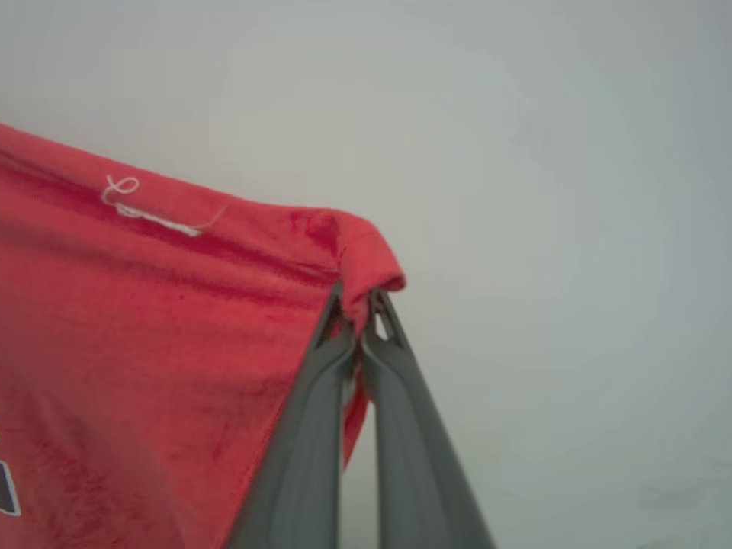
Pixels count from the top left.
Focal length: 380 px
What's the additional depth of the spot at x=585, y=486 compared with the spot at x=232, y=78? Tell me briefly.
Approximately 134 millimetres.
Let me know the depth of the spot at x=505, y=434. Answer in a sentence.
Its depth is about 384 millimetres.
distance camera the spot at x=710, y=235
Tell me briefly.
307 millimetres, roughly.
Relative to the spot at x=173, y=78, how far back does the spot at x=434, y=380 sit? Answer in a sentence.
The gap is 88 millimetres.
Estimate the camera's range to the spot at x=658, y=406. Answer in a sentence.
The depth is 364 millimetres.
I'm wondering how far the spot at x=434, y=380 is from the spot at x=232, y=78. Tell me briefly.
~312 millimetres
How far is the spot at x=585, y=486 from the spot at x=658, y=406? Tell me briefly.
About 121 millimetres, straight-line.
